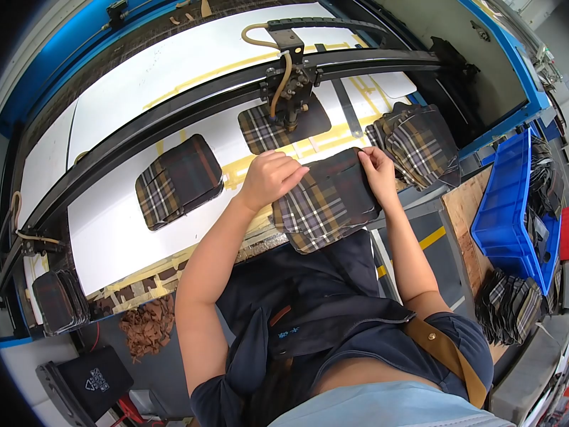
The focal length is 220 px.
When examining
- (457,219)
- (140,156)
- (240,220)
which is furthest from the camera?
(457,219)

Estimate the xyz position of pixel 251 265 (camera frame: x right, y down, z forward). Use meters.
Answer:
(-0.108, 0.166, 0.685)

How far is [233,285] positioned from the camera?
623 millimetres

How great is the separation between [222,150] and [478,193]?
0.76m

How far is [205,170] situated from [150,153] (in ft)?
0.53

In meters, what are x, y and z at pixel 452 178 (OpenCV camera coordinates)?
(0.444, -0.095, 0.452)

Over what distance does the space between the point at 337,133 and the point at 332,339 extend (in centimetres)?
42.4

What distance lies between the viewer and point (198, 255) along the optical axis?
0.36 meters

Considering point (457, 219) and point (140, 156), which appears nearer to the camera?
point (140, 156)

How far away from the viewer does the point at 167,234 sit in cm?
41.0

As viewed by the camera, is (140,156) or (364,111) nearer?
(140,156)

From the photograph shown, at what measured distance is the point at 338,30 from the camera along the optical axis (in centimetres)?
55.6

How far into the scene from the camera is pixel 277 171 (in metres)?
0.34

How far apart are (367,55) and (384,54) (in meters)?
0.05

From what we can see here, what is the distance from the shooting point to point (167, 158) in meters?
0.41

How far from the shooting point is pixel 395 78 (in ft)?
1.63

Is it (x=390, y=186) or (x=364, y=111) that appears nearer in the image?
(x=390, y=186)

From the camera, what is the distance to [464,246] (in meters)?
0.46

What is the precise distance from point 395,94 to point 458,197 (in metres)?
0.35

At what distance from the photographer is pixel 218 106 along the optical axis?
1.058ft

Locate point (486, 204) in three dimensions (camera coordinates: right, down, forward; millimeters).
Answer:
(623, -28, 461)

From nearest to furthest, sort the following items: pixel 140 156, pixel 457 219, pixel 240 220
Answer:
pixel 240 220 → pixel 140 156 → pixel 457 219

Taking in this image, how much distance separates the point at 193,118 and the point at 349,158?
0.32 metres
